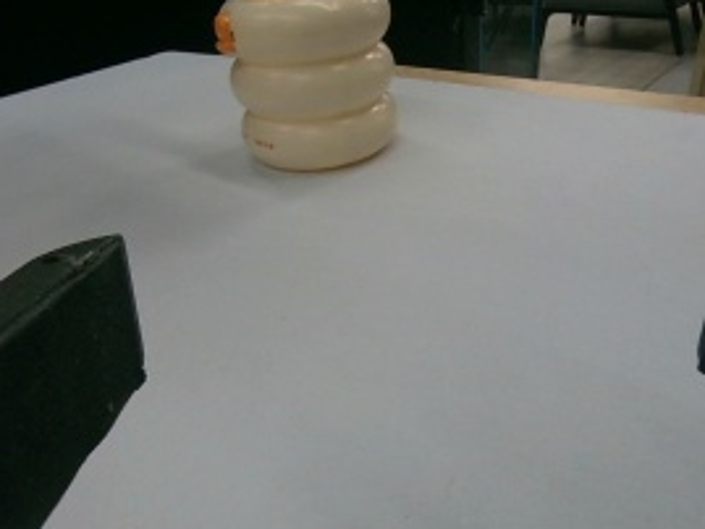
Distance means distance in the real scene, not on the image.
The vector from point x=690, y=35 to point x=365, y=161 has a length of 362.8 cm.
Between point x=690, y=35 and point x=682, y=166, the one closer to the camera is point x=682, y=166.
The distance from the camera to point x=577, y=22 is 375.9 cm.
Point x=263, y=273 appears at a camera distance of 26.5 cm.
The range from the camera to point x=365, y=161 is 36.4 cm.
The depth of point x=690, y=14 is 325.0 cm.
Point x=6, y=150 sits 45.7 cm from the camera.
Point x=682, y=166 lies at a distance from point x=690, y=14 of about 373.8 cm.
